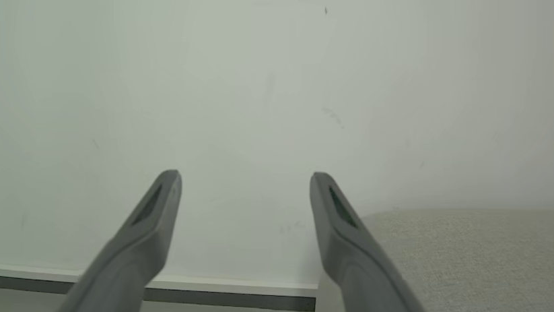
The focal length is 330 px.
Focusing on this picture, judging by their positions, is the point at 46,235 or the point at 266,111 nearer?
the point at 266,111

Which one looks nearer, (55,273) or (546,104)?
(546,104)

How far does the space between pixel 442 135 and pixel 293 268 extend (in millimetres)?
381

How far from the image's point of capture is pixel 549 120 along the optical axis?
1.832 feet

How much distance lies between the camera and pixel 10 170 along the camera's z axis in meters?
0.601

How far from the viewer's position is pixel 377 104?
0.552 meters

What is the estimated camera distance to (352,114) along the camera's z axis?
0.560m

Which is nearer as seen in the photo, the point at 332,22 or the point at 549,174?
the point at 332,22

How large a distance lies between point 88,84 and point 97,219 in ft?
0.927

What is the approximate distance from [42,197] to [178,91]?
0.380 meters

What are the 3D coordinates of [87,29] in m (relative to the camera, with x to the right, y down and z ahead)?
(-0.314, -0.207, 0.506)

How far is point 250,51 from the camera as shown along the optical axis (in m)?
0.521

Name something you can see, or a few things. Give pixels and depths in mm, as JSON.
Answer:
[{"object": "seat", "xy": [526, 282], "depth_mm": 317}]

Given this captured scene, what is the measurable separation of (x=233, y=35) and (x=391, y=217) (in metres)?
0.357

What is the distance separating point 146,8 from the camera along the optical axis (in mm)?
495

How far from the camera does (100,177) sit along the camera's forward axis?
60.8 centimetres

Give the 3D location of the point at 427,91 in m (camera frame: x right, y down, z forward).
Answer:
(0.236, -0.103, 0.545)

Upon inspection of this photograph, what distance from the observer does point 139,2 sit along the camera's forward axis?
1.612ft
